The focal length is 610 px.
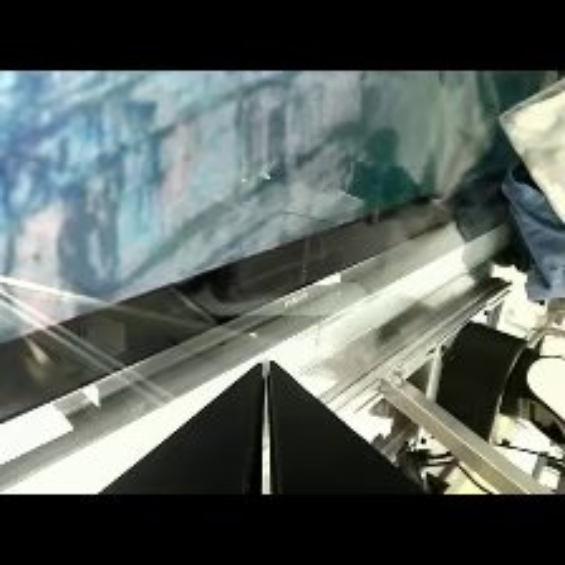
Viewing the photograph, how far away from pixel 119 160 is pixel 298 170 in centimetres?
15.1

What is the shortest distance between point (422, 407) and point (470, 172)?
0.271m

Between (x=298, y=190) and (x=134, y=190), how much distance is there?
144 millimetres

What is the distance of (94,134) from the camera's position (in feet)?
0.914

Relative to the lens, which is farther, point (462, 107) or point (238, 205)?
point (462, 107)

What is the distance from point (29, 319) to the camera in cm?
28.8

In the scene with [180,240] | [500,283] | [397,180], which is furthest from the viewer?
[500,283]

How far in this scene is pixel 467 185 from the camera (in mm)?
659

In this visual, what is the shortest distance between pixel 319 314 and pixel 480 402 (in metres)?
0.299

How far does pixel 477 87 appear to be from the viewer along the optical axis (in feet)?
1.933

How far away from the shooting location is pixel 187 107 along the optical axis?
12.42 inches

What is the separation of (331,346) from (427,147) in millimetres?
204

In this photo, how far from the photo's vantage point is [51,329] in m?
0.302

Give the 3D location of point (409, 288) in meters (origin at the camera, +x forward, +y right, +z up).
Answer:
(0.604, 0.146, 0.004)

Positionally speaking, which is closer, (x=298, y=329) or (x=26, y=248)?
(x=26, y=248)

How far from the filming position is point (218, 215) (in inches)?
14.37

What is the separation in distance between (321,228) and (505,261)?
18.77 inches

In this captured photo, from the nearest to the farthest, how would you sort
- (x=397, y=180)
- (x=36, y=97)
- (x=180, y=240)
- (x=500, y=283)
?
(x=36, y=97) → (x=180, y=240) → (x=397, y=180) → (x=500, y=283)

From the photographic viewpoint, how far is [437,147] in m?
0.567

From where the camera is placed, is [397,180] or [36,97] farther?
[397,180]

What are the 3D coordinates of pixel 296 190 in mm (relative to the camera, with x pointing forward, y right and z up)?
(417, 23, 70)

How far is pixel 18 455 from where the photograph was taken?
307mm

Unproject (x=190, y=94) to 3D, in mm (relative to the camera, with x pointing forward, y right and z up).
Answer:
(314, -38, 103)
